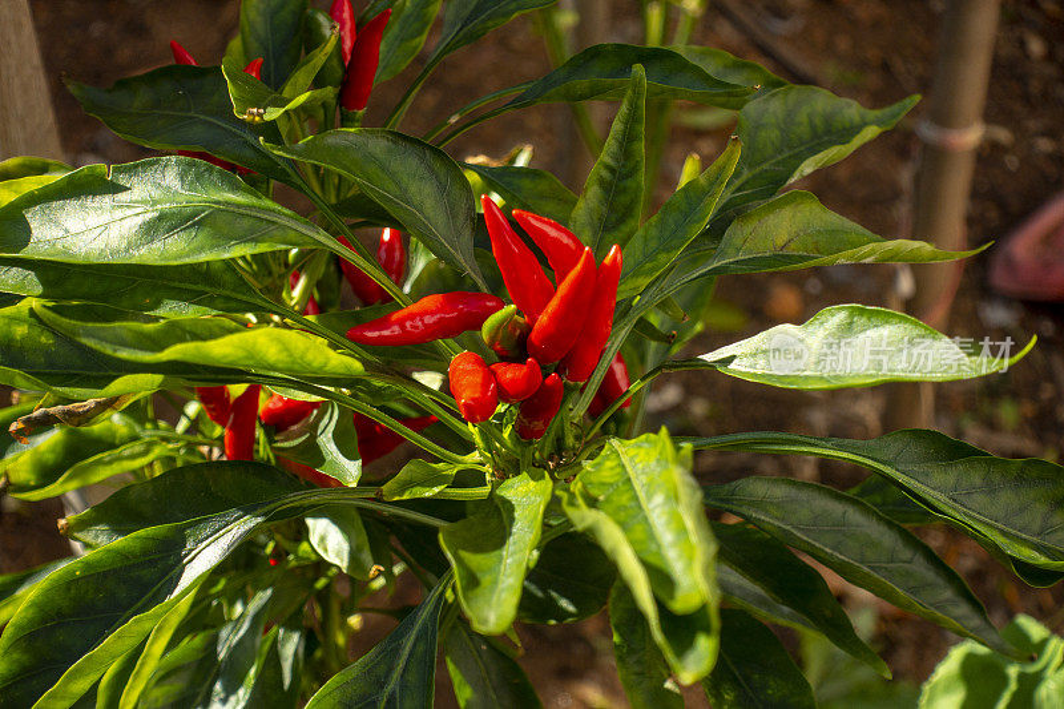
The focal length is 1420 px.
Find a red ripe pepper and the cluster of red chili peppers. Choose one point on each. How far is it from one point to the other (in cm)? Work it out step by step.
Red ripe pepper: pixel (428, 319), depth ≈ 42.4 cm
Cluster of red chili peppers: pixel (520, 326), depth ≈ 40.8 cm
Gap across the image ≈ 2.8 cm
Depth gap = 42.4 - 40.8 = 1.6 cm
Straight-line distance = √(gap across the image² + depth gap²) = √(2.8² + 1.6²) = 3.2 cm
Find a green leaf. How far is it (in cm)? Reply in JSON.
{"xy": [857, 353], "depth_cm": 38.7}
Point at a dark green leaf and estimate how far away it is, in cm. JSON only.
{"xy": [859, 550], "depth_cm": 41.5}
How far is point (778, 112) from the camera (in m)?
0.460
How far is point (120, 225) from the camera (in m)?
0.394
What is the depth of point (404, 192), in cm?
41.8
